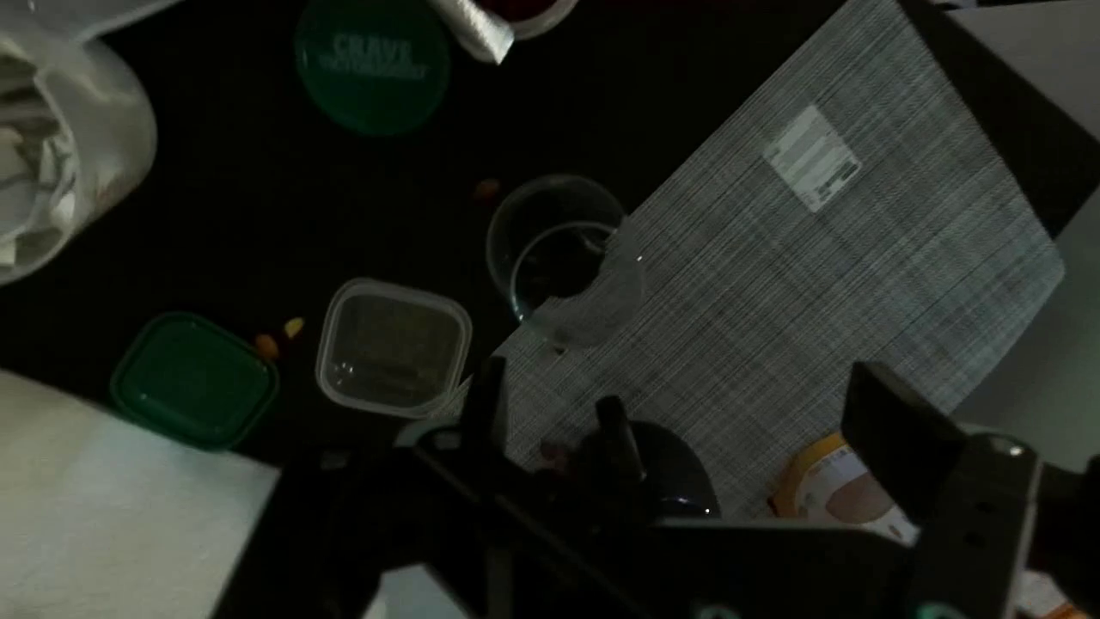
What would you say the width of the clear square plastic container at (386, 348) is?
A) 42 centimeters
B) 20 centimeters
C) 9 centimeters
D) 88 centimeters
C)

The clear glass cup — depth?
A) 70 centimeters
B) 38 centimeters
B)

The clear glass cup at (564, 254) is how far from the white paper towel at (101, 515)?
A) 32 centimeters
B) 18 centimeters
A)

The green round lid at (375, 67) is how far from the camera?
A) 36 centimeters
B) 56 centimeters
A)

